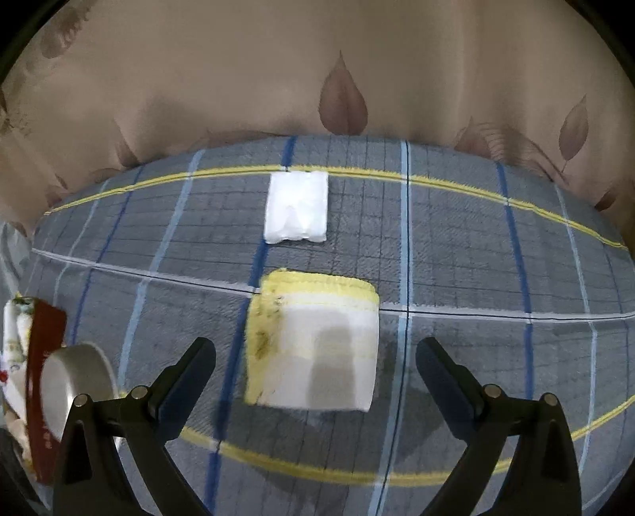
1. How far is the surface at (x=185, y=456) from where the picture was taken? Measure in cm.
10.9 cm
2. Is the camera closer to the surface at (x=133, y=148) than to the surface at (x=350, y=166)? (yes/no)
no
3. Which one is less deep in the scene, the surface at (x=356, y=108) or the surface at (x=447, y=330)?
the surface at (x=447, y=330)
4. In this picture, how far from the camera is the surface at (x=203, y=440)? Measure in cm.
11.6 cm
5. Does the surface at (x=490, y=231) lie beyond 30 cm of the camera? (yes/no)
no
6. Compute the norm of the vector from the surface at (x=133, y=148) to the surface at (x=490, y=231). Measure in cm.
40.9 cm
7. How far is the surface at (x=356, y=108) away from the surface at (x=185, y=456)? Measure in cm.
30.3 cm
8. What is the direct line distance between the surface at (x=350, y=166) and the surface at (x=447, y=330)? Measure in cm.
14.8 cm
